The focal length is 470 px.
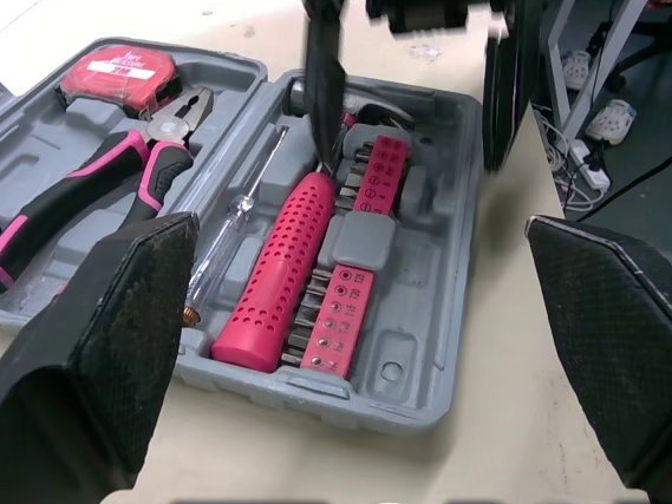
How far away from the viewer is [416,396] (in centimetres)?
15.2

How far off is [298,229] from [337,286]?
1.28 inches

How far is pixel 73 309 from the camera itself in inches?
2.39

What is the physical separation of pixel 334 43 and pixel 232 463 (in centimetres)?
17.5

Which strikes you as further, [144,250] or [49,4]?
[49,4]

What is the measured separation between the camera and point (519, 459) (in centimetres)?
14.6

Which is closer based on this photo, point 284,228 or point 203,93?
point 284,228

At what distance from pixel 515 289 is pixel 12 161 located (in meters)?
0.258

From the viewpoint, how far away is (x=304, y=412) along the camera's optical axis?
0.504 ft

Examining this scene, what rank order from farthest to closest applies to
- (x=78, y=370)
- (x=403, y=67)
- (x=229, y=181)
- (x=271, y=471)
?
(x=403, y=67) > (x=229, y=181) > (x=271, y=471) > (x=78, y=370)

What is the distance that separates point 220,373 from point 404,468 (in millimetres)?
66

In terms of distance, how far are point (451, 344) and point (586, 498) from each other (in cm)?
6.1

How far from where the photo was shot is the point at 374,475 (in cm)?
14.4

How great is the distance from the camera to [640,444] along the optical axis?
0.211 ft

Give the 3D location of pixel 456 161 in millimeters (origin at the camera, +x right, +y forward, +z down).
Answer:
(61, 234, -46)

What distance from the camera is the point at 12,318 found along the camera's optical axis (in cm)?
16.5

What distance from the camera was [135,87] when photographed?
0.857ft

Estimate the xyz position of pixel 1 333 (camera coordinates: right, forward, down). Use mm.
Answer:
(-131, 180, 32)

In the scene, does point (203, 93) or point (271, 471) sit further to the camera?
point (203, 93)

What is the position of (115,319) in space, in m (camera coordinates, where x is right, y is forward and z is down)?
(-0.030, 0.063, 0.009)

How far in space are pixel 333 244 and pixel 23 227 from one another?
130mm

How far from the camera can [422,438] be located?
0.151 m

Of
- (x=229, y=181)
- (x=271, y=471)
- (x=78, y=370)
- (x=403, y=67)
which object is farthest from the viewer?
(x=403, y=67)
